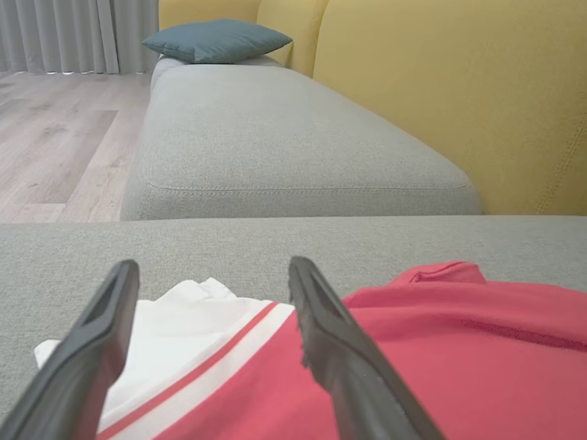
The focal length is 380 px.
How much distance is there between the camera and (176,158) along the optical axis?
570mm

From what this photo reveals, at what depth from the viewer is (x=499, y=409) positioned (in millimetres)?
173

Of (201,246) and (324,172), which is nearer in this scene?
(201,246)

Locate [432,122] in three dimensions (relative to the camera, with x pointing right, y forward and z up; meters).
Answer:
(0.271, 0.841, 0.195)

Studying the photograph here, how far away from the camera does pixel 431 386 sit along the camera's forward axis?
18.2 cm

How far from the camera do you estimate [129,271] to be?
8.9 cm

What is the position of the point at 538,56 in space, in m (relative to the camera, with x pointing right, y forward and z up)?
(0.348, 0.628, 0.236)

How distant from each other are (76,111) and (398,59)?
5.980 feet

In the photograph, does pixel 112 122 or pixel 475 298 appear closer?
pixel 475 298

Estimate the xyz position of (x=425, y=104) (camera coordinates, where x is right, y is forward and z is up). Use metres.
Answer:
(0.266, 0.865, 0.237)

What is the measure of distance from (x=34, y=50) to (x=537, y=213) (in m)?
3.719

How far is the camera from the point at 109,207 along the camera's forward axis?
109.1cm

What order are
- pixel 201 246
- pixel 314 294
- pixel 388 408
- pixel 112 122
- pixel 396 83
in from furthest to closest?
pixel 112 122 → pixel 396 83 → pixel 201 246 → pixel 314 294 → pixel 388 408

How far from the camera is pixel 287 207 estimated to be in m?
0.559

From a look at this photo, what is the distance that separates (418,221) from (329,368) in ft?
1.176

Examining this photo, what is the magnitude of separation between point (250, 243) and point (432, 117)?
633 mm

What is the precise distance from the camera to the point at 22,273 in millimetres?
259

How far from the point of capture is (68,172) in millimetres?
1285

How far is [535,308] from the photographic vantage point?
224mm

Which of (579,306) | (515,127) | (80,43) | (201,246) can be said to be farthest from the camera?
(80,43)

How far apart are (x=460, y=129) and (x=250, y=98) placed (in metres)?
0.441

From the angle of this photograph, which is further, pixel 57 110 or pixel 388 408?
pixel 57 110

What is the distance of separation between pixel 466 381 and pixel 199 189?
0.420 m
